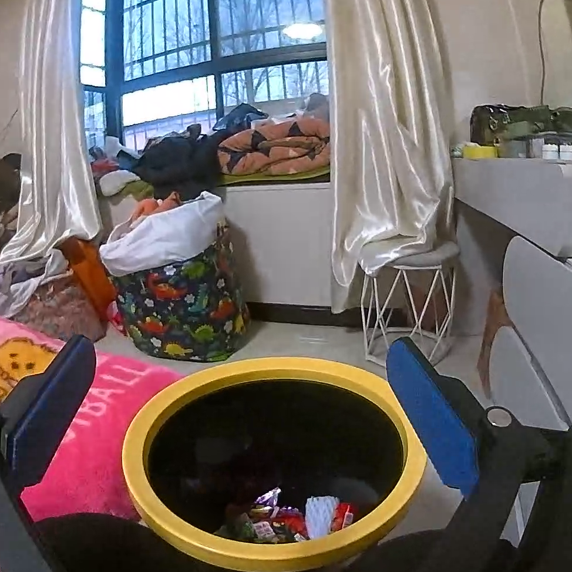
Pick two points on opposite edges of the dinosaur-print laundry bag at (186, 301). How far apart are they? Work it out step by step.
True size ≈ 50.0 cm
Opposite edges: (123, 318), (240, 287)
Apparent size = sqrt((240 - 123)^2 + (318 - 287)^2) = 121 px
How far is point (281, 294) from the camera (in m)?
1.626
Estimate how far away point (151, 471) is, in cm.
26.8
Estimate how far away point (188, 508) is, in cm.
33.2
